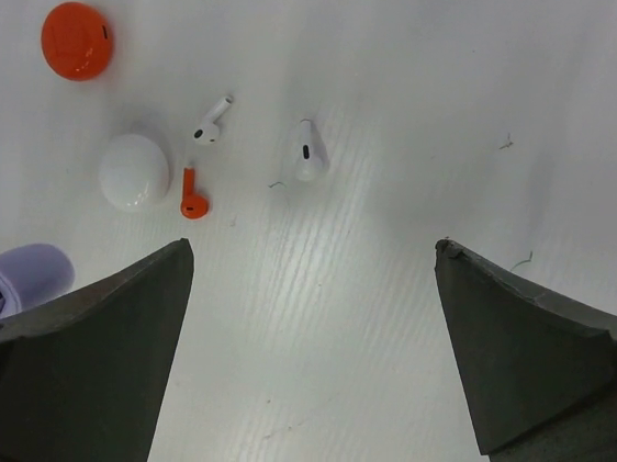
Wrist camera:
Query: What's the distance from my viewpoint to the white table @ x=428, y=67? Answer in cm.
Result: 21.4 centimetres
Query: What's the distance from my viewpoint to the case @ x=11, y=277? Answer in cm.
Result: 11.9 centimetres
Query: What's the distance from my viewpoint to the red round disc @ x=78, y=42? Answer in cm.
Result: 26.6 centimetres
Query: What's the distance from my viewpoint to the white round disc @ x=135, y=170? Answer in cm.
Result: 26.1 centimetres
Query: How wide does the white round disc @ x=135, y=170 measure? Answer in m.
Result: 0.045 metres
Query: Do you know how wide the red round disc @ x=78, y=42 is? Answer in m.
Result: 0.047 metres
